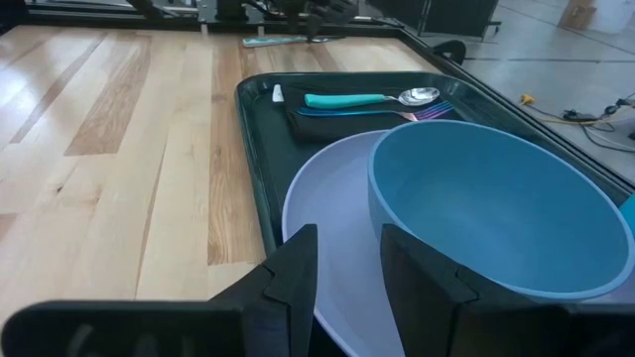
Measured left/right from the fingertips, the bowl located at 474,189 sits twelve centimetres to the right.
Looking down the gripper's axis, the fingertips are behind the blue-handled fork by thirty-two centimetres.
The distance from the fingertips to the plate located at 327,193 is eighteen centimetres.
